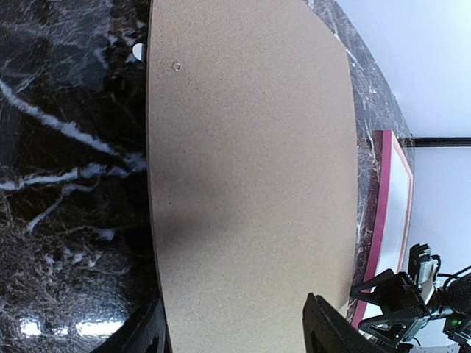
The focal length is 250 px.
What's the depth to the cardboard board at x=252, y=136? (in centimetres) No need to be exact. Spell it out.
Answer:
Seventeen centimetres.
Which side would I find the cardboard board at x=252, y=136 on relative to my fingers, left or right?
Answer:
Right.
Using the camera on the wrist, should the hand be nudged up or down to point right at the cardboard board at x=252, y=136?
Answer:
Up.
